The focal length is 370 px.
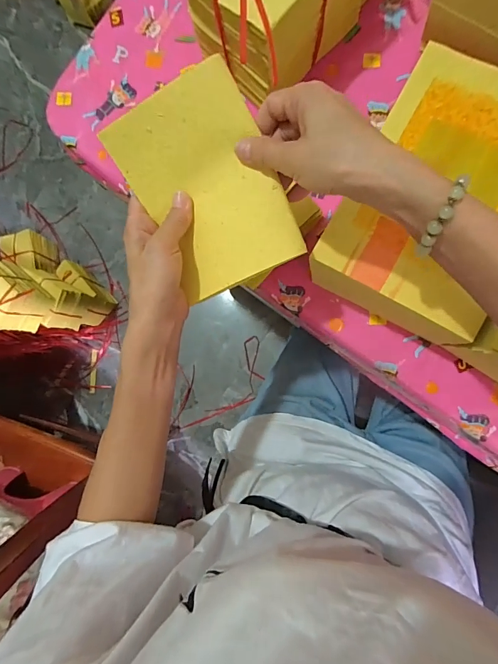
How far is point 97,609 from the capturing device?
9.75 inches

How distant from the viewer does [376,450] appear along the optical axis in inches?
22.44

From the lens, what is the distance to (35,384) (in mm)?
1221

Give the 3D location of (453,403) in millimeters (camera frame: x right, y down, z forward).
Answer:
(229, 80, 413)

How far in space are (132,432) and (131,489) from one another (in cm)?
5.6

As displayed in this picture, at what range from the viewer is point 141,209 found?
0.32 metres

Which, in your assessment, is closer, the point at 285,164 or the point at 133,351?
the point at 285,164

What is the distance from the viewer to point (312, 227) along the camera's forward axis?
0.41 metres

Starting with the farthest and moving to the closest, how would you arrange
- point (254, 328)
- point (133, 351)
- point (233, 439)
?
point (254, 328)
point (233, 439)
point (133, 351)

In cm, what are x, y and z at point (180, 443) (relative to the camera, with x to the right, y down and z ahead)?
(-22.2, 36.0, 119.3)

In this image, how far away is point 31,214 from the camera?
1.29 m

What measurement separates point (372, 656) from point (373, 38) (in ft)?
1.95

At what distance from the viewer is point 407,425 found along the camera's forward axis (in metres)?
0.60

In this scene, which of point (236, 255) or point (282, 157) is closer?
point (282, 157)

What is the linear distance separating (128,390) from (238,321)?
88.6 centimetres

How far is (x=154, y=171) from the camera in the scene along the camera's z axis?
0.31 m

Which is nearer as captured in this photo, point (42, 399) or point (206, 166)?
point (206, 166)

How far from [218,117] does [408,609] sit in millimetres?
359

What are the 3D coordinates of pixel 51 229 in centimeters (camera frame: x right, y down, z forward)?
(-68.0, -35.4, 127.3)

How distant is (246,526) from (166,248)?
29.6cm

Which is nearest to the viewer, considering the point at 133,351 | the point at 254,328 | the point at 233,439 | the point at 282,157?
the point at 282,157

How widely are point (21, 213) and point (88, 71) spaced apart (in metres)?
1.00

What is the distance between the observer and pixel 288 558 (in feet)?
0.87
